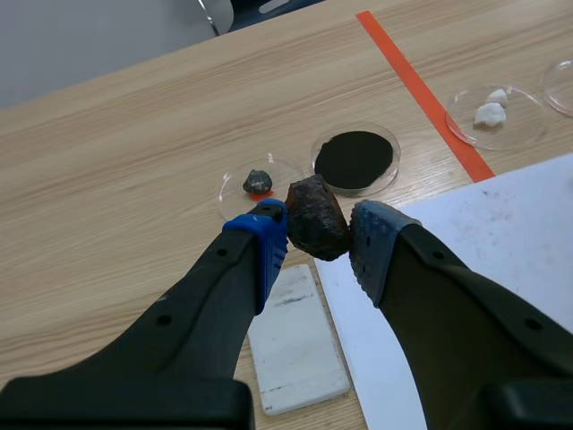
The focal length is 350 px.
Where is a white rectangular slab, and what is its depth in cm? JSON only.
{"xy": [295, 337], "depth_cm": 26.4}
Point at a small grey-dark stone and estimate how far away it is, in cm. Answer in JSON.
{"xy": [259, 182], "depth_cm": 34.3}
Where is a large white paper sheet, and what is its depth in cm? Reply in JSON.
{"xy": [501, 215], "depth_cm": 29.1}
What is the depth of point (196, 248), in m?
0.34
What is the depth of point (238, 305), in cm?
10.7
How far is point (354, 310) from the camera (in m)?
0.28
